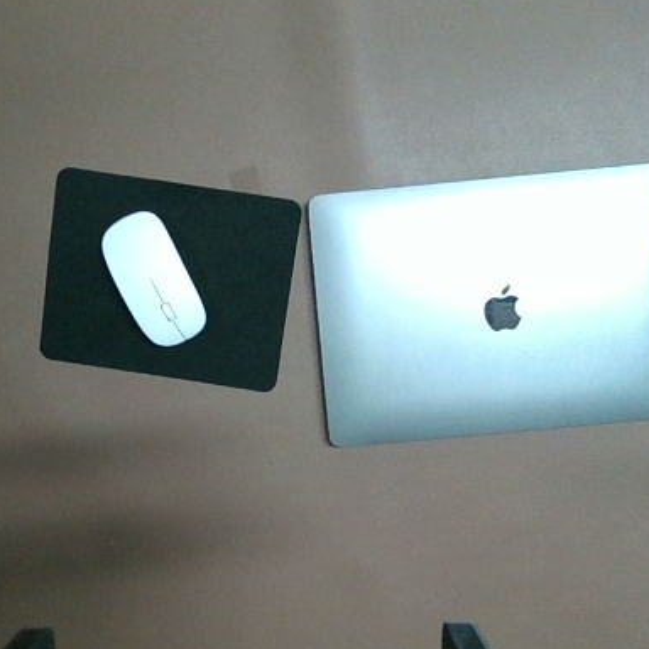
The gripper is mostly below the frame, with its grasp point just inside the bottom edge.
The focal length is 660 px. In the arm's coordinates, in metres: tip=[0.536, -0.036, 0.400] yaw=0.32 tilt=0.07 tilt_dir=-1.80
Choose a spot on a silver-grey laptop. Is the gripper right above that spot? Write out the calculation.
Silver-grey laptop: pixel (504, 305)
Going straight down, the gripper lands at: (300, 395)
Offset right in the picture ~ 0.172 m
Offset up in the picture ~ 0.074 m
Picture right, in the arm's axes = (cos(yaw), sin(yaw)) = (cos(0.32), sin(0.32)) = (0.949, 0.315)
Picture up, in the arm's axes = (-sin(yaw), cos(yaw)) = (-0.315, 0.949)
Move = offset right * picture right + offset up * picture up = 0.172 * (0.949, 0.315) + 0.074 * (-0.315, 0.949) = (0.140, 0.124) m
Target = tip + move = (0.536, -0.036) + (0.140, 0.124) = (0.676, 0.088) m
Distance to move = sqrt(0.140**2 + 0.124**2) = 0.187 m
Lined up (within 0.02 m)? 0.187 >= 0.02, so no
